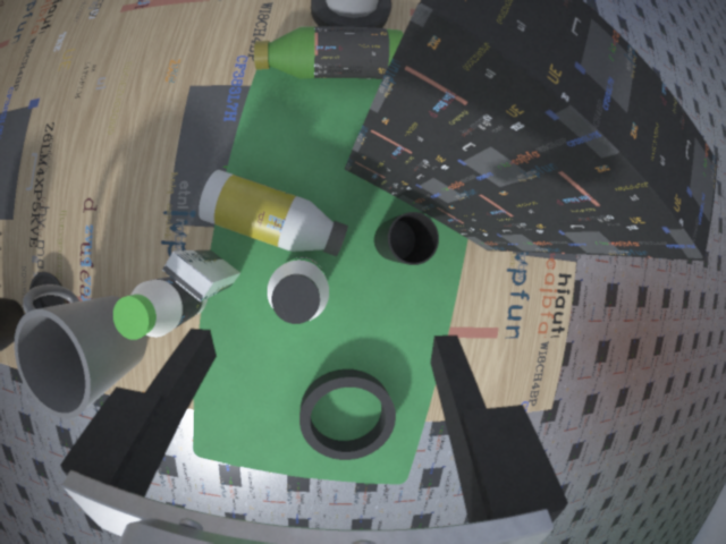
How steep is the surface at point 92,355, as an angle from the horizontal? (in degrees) ~88°.
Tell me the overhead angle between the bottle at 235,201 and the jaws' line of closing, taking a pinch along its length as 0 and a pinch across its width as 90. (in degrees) ~19°.
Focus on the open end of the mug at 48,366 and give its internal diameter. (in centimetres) ~8 cm.
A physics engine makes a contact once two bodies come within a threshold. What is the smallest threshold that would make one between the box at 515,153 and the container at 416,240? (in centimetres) ~2 cm.
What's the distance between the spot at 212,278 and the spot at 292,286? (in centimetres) ~7 cm.
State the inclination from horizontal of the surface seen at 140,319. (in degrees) ~0°.
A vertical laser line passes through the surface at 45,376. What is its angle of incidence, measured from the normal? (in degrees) ~88°.
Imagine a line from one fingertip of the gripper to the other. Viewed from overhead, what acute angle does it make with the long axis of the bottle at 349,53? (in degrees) ~3°.
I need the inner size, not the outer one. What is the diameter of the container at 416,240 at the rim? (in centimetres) ~4 cm.
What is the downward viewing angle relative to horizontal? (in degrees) ~81°.
